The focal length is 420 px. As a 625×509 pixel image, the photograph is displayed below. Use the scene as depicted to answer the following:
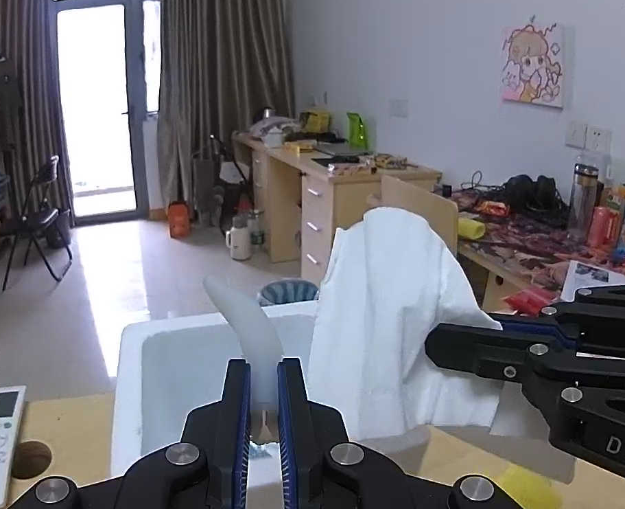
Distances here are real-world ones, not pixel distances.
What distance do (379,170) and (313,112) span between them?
4.053ft

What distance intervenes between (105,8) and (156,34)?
1.720 ft

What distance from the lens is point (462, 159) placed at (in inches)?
68.39

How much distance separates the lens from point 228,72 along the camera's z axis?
3.28m

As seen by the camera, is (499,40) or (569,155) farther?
(499,40)

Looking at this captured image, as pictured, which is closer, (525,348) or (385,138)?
(525,348)

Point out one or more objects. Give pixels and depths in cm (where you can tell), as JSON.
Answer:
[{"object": "white foam box", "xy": [149, 368]}, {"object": "white towel", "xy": [386, 313], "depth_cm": 16.0}]

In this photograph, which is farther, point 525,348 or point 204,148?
point 204,148

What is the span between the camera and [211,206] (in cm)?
323.6

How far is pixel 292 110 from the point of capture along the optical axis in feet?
11.58

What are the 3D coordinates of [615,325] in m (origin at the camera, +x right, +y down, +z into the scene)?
(0.122, 0.027, 0.135)

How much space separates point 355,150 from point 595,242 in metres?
1.57

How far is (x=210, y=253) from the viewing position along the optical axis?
283.0cm

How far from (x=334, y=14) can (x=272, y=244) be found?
1637mm

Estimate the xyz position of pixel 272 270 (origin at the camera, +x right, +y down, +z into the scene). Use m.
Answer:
(-0.246, 0.098, 2.614)

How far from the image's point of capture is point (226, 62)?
3.23 metres

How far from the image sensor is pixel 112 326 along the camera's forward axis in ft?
6.28

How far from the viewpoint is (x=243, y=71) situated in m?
3.31
